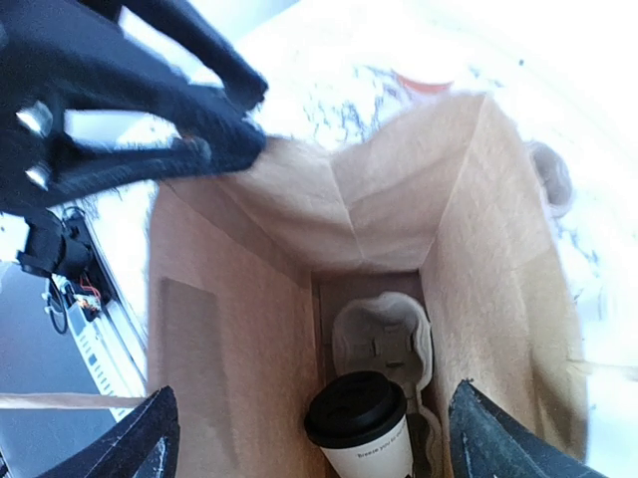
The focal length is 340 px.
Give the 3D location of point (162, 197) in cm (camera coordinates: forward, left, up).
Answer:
(10.5, 4.8, 1.3)

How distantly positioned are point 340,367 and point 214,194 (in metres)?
0.252

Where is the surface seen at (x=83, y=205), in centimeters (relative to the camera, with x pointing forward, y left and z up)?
(51.5, 40.1, 5.4)

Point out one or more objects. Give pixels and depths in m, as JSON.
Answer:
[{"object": "pale pulp tray", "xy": [384, 337], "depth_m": 0.339}, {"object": "coffee", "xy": [358, 412], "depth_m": 0.237}]

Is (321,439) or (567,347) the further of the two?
(321,439)

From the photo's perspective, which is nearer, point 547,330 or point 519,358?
point 547,330

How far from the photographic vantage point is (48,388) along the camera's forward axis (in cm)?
41.9

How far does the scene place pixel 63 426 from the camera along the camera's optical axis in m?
0.396

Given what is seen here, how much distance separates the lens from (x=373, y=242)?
0.781 feet

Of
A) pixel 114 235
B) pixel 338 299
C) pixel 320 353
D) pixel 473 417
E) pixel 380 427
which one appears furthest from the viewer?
pixel 114 235

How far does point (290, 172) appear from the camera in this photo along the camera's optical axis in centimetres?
14.3

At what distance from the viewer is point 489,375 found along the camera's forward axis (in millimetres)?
155

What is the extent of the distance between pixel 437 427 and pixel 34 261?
50.1 cm

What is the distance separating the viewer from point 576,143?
0.396 meters

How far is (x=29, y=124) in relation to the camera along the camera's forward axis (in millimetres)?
63

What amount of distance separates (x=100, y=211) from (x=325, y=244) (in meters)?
0.452

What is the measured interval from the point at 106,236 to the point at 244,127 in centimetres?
50.1

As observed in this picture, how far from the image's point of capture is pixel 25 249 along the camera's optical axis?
0.332 m
